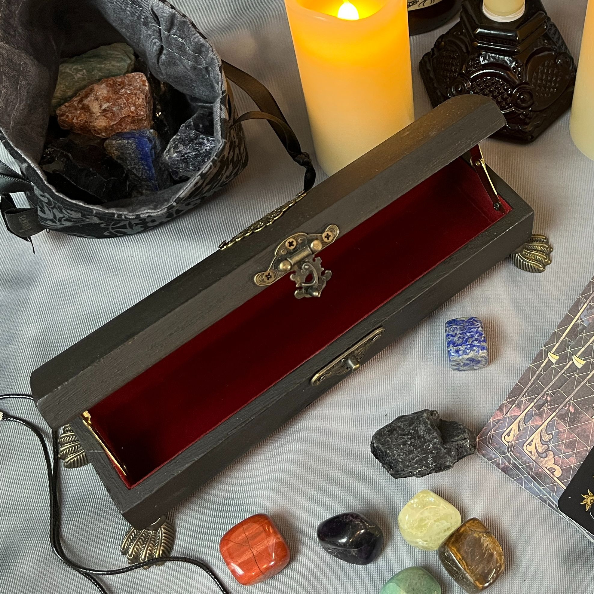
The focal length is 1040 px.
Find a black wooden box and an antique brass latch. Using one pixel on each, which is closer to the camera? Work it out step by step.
Black wooden box: pixel (270, 334), depth ≈ 45.2 cm
Antique brass latch: pixel (300, 262), depth ≈ 40.0 cm
Depths: 40.0 < 45.2
Closer: antique brass latch
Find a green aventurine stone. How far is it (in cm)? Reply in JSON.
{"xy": [91, 71], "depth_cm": 50.7}
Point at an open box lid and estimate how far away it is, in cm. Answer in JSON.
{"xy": [252, 255], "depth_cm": 39.1}
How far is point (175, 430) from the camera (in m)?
0.438
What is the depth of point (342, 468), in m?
0.434
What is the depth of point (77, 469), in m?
0.444
